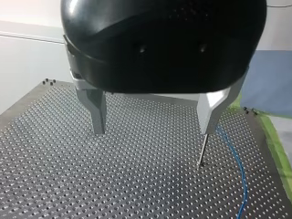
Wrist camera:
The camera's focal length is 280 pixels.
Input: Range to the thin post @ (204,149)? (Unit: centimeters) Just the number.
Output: 70
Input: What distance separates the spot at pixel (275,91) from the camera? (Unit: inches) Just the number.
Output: 48
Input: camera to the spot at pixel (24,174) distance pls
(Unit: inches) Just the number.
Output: 24
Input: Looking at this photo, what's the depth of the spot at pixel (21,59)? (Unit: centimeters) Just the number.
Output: 158
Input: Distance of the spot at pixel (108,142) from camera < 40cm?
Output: No
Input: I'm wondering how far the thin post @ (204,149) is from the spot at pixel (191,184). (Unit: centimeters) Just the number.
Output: 10
